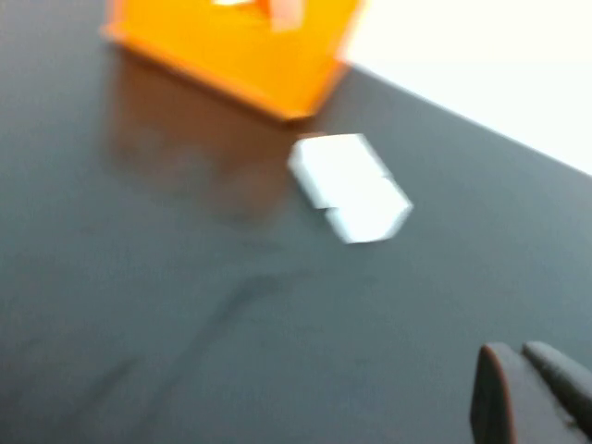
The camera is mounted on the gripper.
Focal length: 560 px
What's the depth to the surface at x=203, y=274 in cm?
Answer:
About 36.1 centimetres.
What's the depth to the holder @ x=232, y=47 in cm?
Answer:
About 47.0 centimetres.
What's the depth to the charger blocks @ x=351, y=190 in cm?
Answer:
About 40.6 centimetres.
